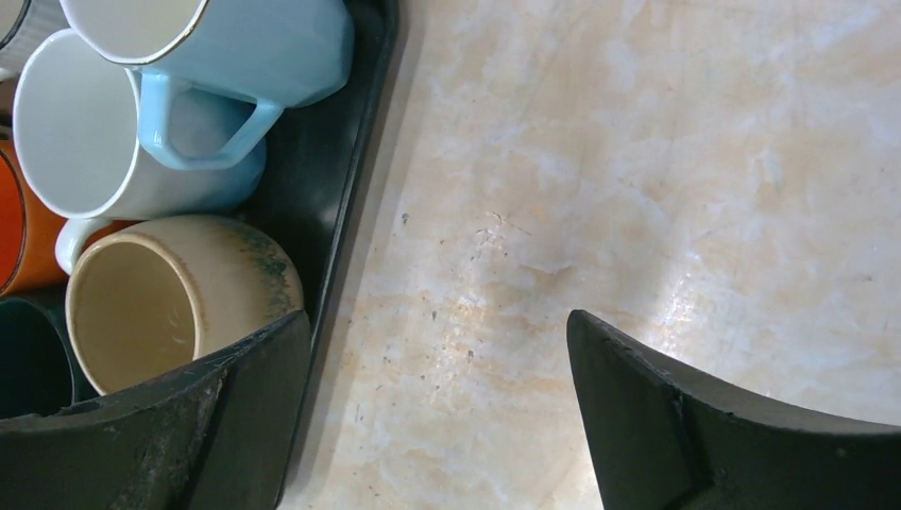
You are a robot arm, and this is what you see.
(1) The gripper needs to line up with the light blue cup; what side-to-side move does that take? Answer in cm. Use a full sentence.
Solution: Laterally, the light blue cup lies away from the gripper tips by 7.7 cm left.
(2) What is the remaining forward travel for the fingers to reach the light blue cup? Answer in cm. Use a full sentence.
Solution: Moving straight along its axis, the tool tip reaches the level of the light blue cup after 10.9 cm.
